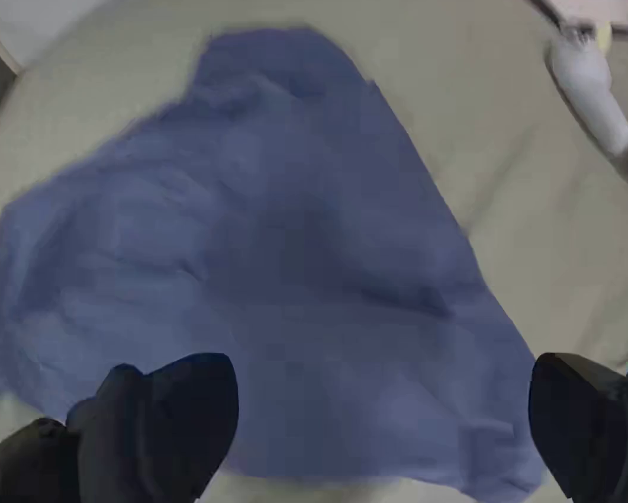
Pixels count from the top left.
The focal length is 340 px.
Determine the distance from the surface at (415, 446) to the surface at (497, 228). Answer in a sentence. -> The distance is about 15.7 centimetres.
Determine the distance from the surface at (327, 292) to the surface at (530, 346). Answer in a sentence. -> The distance is about 14.2 centimetres.
Determine the distance from the surface at (84, 205) to the surface at (201, 144). Answer in a sentence. -> The distance is about 16.7 centimetres.
Give the depth of the surface at (327, 292) relative to the camera. Tell me briefly. -> Roughly 23.3 centimetres.
What's the distance to the surface at (337, 124) from the camera position? Answer in a sentence. -> It's roughly 27.7 centimetres from the lens.
Which is the more faraway one, the surface at (201, 144) or the surface at (415, 446)? Answer in a sentence. -> The surface at (201, 144) is more distant.
Depth to the surface at (84, 205), please. Tell me briefly. -> Close to 33.5 centimetres.
